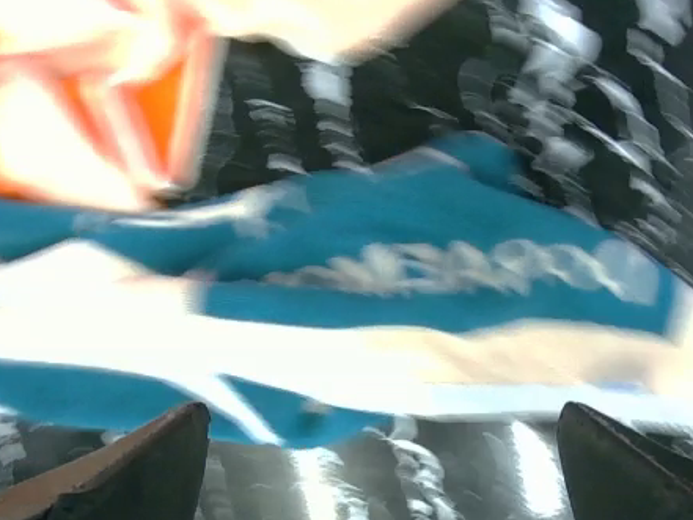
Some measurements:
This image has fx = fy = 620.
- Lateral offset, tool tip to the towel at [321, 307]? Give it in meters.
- left 0.030 m
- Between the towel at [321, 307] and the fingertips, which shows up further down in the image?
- the fingertips
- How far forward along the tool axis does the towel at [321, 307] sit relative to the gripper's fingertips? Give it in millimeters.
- 123 mm
